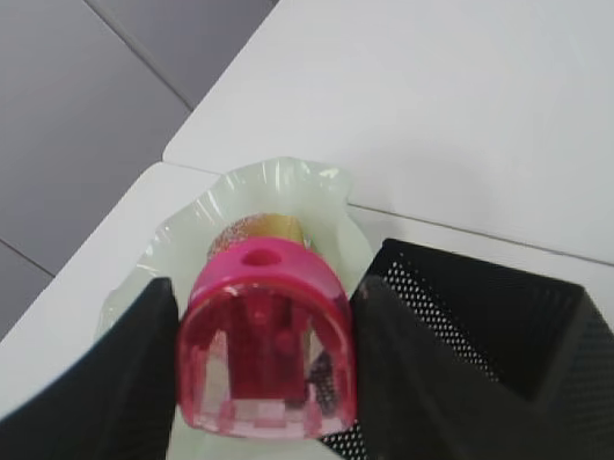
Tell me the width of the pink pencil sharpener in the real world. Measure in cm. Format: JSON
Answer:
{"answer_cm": 3.2}
